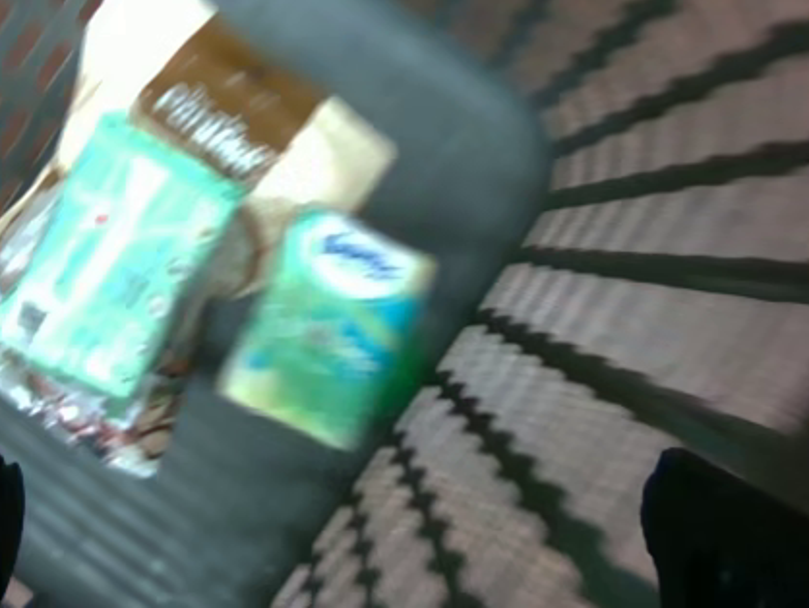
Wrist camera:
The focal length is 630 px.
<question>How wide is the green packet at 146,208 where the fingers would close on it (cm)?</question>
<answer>That'd be about 6.9 centimeters.</answer>
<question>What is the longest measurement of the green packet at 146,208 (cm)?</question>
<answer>I'd put the green packet at 146,208 at 11.9 centimeters.</answer>
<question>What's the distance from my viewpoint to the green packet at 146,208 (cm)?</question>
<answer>Its depth is about 28.5 centimeters.</answer>
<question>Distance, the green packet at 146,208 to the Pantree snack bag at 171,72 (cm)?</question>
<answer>~6.6 centimeters</answer>
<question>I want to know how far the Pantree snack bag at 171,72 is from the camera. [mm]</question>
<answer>About 294 millimeters.</answer>
